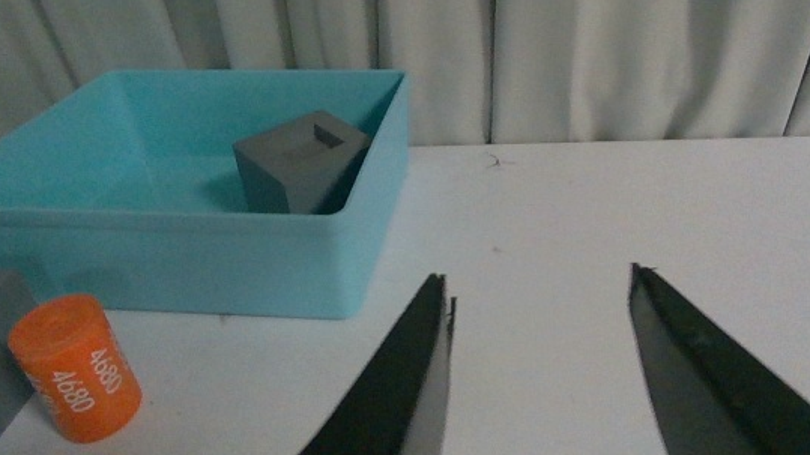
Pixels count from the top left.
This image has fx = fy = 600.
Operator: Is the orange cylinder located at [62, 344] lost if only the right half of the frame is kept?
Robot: yes
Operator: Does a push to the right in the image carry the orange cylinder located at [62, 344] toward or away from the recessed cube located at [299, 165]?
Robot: toward
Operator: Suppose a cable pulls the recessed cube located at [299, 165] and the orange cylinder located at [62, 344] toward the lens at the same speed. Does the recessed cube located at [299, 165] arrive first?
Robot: no
